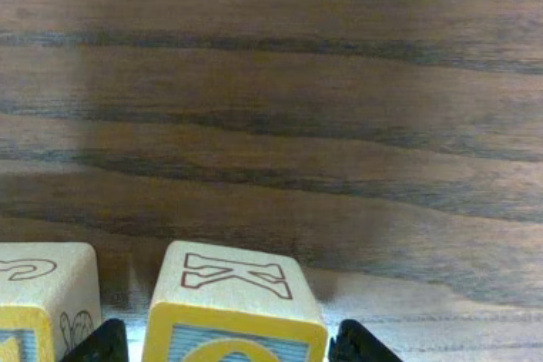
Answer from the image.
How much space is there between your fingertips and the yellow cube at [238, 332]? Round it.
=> The gap between the jaw tips and the yellow cube at [238, 332] is about 0.02 m.
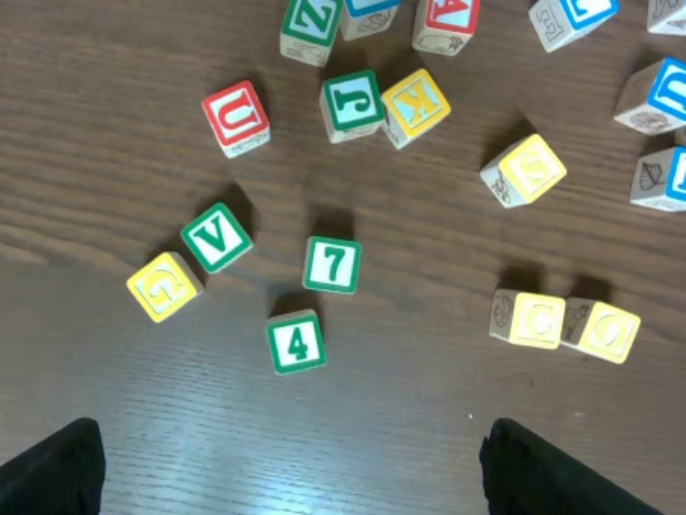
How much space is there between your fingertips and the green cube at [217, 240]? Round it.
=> The gap between the jaw tips and the green cube at [217, 240] is about 0.20 m.
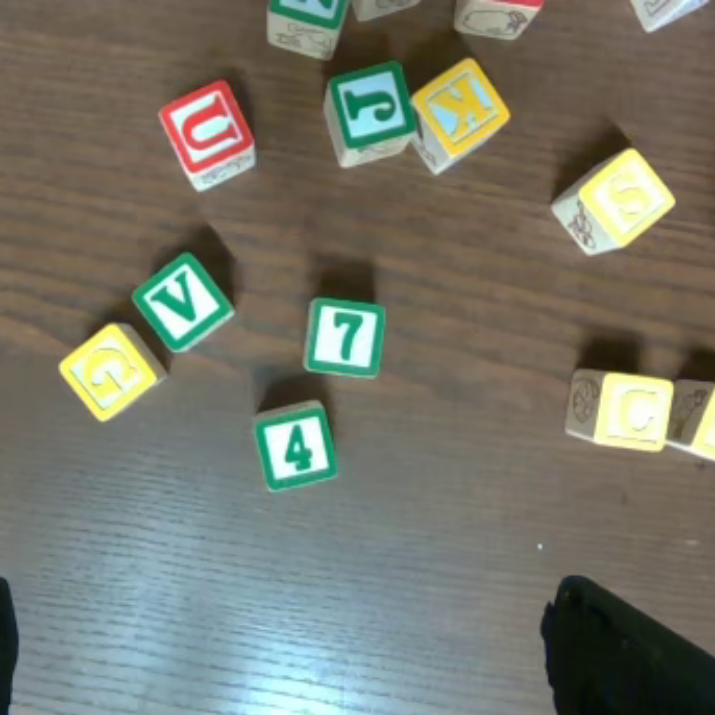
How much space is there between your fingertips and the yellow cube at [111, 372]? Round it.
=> The gap between the jaw tips and the yellow cube at [111, 372] is about 0.20 m.
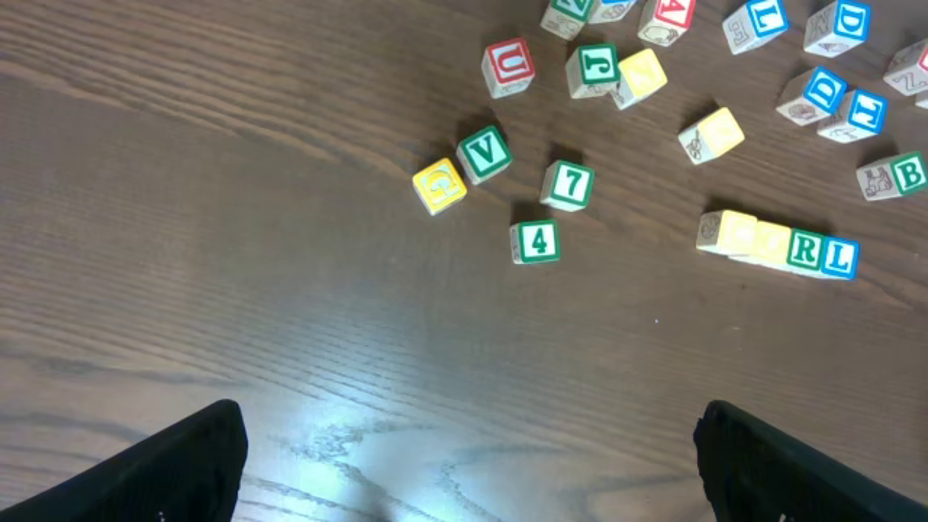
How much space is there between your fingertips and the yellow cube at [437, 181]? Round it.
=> The gap between the jaw tips and the yellow cube at [437, 181] is about 0.26 m.
